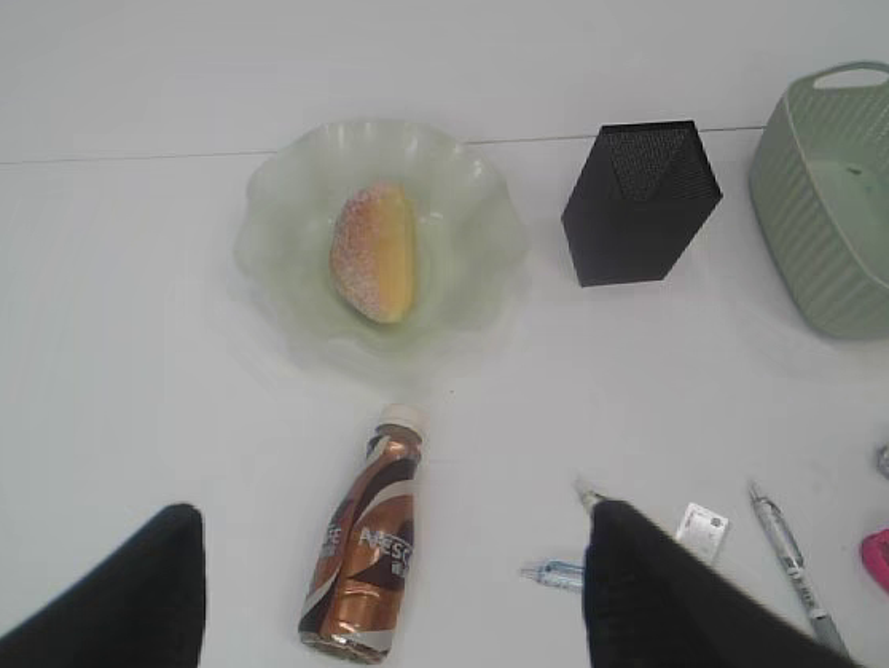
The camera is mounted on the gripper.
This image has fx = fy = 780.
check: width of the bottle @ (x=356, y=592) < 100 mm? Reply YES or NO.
YES
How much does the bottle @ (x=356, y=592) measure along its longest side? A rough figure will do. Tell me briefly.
close to 165 mm
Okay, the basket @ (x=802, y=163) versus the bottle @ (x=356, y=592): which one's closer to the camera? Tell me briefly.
The bottle, by the look of it.
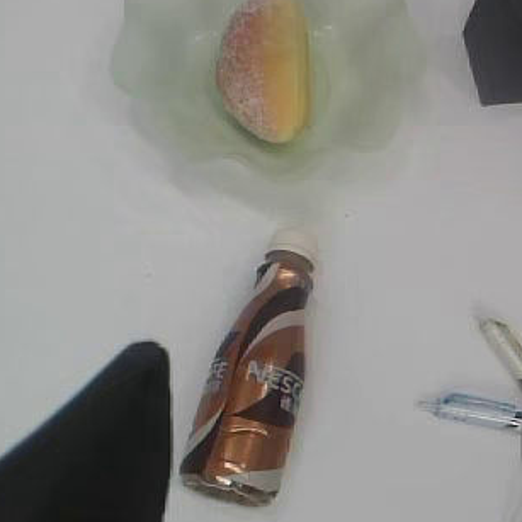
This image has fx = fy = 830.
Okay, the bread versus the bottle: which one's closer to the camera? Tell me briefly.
The bottle, by the look of it.
